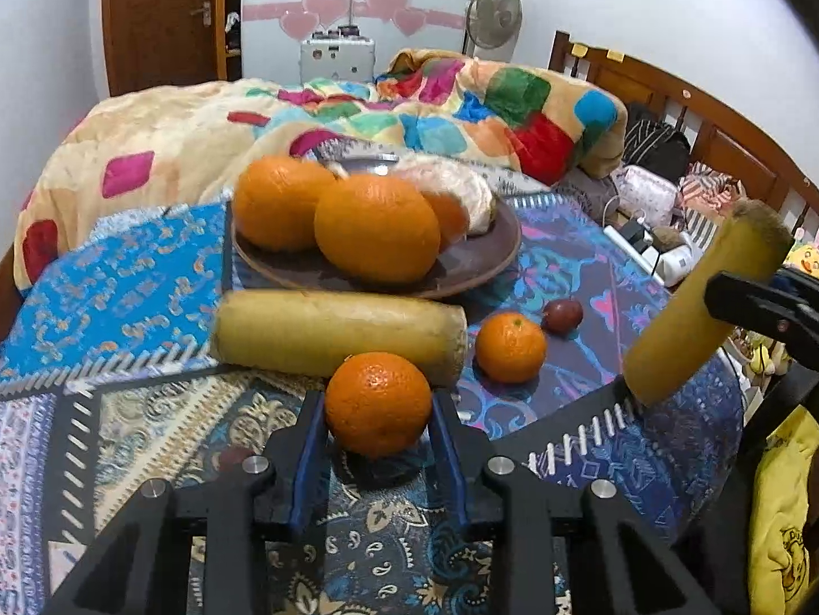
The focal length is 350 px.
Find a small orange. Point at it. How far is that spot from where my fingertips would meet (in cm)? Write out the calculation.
Where the fingertips would meet: pixel (379, 402), depth: about 13.1 cm
Small orange: pixel (379, 403), depth: about 10.6 cm
Forward = object depth - fingertip depth = 10.6 - 13.1 = -2.5 cm
Right of the fingertips: about 0.0 cm
Down from the fingertips: about -0.6 cm
Straight-line distance = sqrt(forward^2 + right^2 + down^2) = sqrt((-2.5)^2 + 0.0^2 + (-0.6)^2) = 2.6 cm
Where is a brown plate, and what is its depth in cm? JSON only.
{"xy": [483, 263], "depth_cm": 19.8}
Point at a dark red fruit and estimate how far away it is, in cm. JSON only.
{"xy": [563, 316], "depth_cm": 17.4}
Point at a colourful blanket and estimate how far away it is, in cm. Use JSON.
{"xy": [435, 110], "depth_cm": 63.0}
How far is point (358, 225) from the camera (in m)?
0.15
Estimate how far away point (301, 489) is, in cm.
7.2
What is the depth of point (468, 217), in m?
0.18
